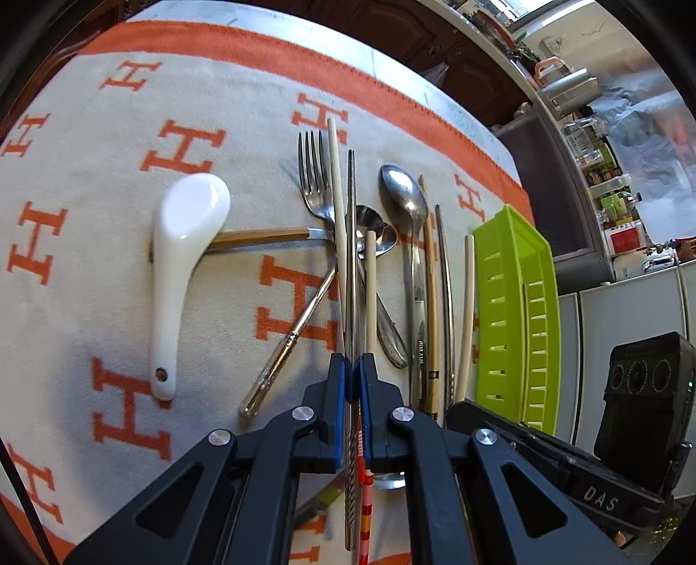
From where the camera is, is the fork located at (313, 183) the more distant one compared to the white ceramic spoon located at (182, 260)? yes
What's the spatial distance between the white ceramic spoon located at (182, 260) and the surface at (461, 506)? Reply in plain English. A string stretched from the white ceramic spoon located at (182, 260) to the surface at (461, 506) would measure 13.3 cm.
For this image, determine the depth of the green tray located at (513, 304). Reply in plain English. From the viewpoint of this photo, the green tray located at (513, 304) is 18.6 cm away.
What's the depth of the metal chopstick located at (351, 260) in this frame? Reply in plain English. The camera sees the metal chopstick located at (351, 260) at a depth of 14.9 cm.
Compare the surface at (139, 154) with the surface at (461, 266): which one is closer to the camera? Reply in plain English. Of the two, the surface at (139, 154) and the surface at (461, 266), the one nearest the camera is the surface at (139, 154).
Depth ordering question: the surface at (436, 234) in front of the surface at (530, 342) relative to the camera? yes
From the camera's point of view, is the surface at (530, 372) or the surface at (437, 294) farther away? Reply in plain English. Of the surface at (437, 294) and the surface at (530, 372), the more distant from the viewpoint is the surface at (530, 372).
